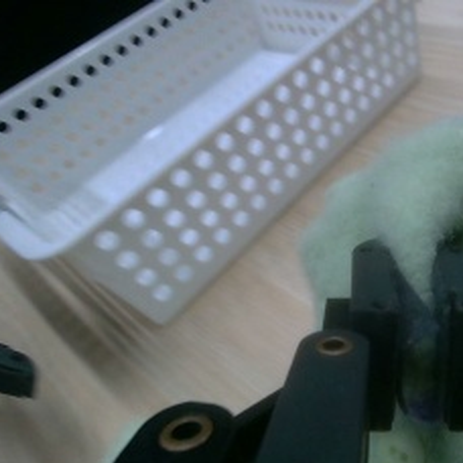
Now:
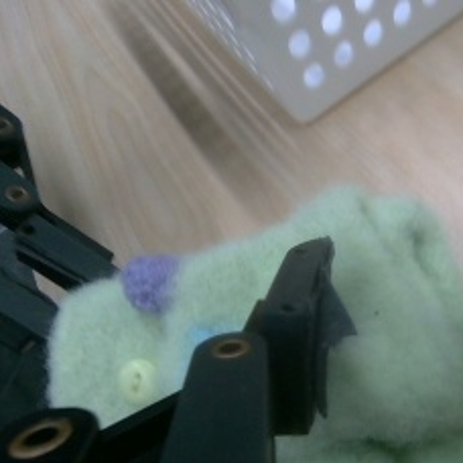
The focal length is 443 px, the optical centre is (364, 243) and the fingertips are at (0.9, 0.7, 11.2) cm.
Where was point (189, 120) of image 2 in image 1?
[71, 336]
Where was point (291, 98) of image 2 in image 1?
[149, 309]
